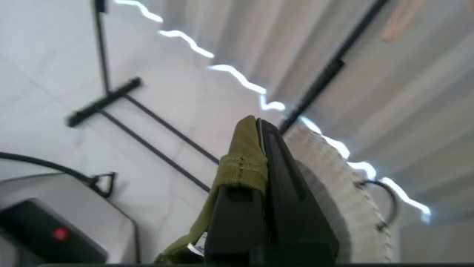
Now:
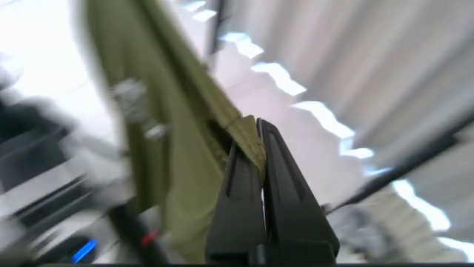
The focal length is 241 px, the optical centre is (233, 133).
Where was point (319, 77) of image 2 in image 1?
[226, 38]
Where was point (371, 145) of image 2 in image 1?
[281, 98]
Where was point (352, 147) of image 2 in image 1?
[266, 101]
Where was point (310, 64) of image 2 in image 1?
[216, 25]
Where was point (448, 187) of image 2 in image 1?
[345, 121]
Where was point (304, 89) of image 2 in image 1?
[212, 55]
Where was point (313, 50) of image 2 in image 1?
[216, 10]
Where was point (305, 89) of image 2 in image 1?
[213, 55]
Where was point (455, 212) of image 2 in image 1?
[352, 141]
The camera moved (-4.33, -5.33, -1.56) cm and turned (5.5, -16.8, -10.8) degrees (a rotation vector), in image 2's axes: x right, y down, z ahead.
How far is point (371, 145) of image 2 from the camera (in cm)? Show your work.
In image 1: (281, 98)
Lens distortion: small
Without the rotation = (281, 98) rotated by (-5.5, 16.8, 10.8) degrees = (365, 137)
Disparity in y = 137 - 145 = -8 px, too small to triangulate
Depth ≈ 133.8 cm
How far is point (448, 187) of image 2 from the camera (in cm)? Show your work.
In image 1: (345, 121)
Lens distortion: too large to triangulate
Depth ≈ 113.4 cm
